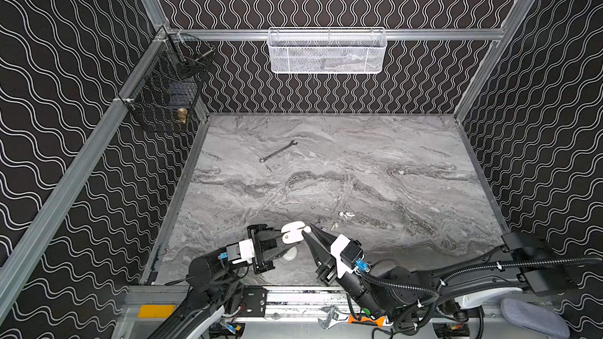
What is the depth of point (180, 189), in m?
1.047
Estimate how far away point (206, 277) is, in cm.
53.3
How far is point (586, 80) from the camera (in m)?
0.644
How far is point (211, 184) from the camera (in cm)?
100.5
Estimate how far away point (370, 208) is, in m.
0.947
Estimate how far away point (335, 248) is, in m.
0.448
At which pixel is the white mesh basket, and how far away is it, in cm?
(307, 49), 61.1 cm
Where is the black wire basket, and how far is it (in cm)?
(168, 92), 92.7 cm
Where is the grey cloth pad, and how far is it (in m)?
(537, 318), 0.714 m
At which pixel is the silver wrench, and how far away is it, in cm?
(261, 160), 107.0 cm
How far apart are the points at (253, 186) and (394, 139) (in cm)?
61.3
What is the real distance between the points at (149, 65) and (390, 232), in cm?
93.3
